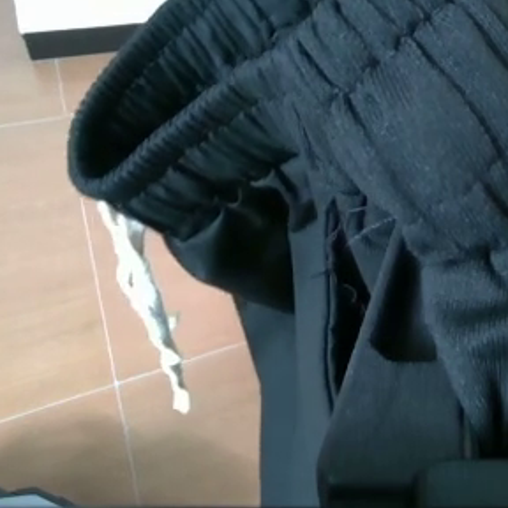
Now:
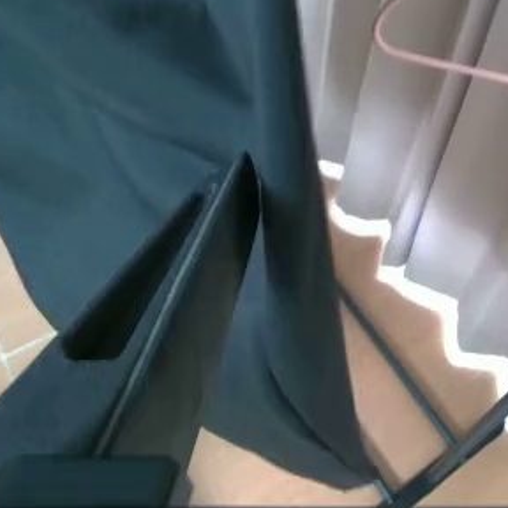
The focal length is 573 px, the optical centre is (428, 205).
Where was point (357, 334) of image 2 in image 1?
hidden
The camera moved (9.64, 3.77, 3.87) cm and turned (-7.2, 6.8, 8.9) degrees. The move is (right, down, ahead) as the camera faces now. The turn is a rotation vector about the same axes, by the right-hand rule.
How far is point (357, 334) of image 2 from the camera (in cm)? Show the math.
In image 1: hidden, so can't triangulate
Estimated depth ≈ 129.0 cm
